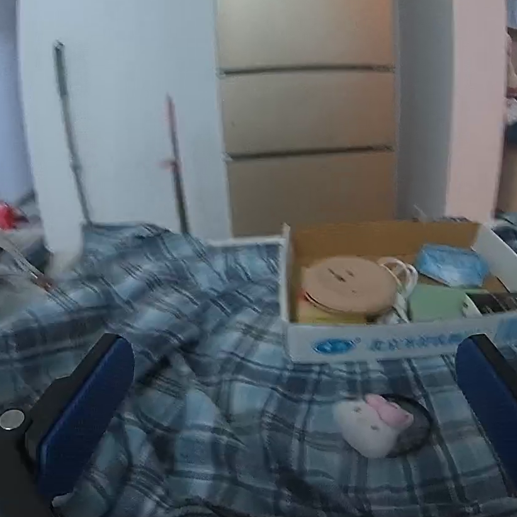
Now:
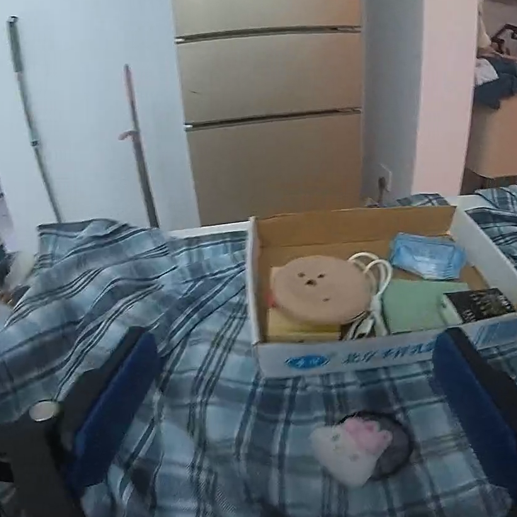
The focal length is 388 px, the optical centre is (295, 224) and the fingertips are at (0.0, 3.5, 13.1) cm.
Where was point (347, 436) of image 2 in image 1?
[369, 409]
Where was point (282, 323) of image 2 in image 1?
[311, 312]
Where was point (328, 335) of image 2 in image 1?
[355, 322]
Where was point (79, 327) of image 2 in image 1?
[115, 311]
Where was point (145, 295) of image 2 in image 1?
[182, 289]
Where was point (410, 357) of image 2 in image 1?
[433, 349]
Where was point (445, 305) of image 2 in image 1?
[467, 304]
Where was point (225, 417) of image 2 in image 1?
[251, 393]
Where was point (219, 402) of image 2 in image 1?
[246, 380]
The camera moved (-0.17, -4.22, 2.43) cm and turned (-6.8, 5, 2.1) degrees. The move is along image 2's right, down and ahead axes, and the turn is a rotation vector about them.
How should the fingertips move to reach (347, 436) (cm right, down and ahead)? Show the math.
Match in image 1: (369, 409)
Lens distortion: too large to triangulate
Estimated depth ~ 20.7 cm
Right of the camera ~ 3.1 cm
Down from the camera ~ 12.8 cm
Offset = (right, down, depth) - fingertips = (3.1, 12.8, 20.7) - (0.0, 3.5, 13.1) = (3.1, 9.3, 7.6) cm
Between the fingers? no
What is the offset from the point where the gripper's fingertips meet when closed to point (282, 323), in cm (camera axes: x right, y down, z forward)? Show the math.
Match in image 1: (311, 312)
Lens distortion: small
Without the rotation = (311, 312) rotated by (6.8, -5, -2.1) degrees = (279, 265)
Disparity in y = 265 - 323 = -58 px
Pixels from centre = 265 - 224 = 41 px
Depth = (focal length * move down - pixels from centre * move ahead) / disparity = (388 * (-4.22) - 41 * 2.43) / (-58) = (-1637.36 - 99.63) / (-58) = -1736.99 / (-58) = 29.9 cm
Right of the camera ~ -1.0 cm
Down from the camera ~ 7.9 cm
Offset = (right, down, depth) - fingertips = (-1.0, 7.9, 29.9) - (0.0, 3.5, 13.1) = (-1.0, 4.4, 16.8) cm
Between the fingers? no
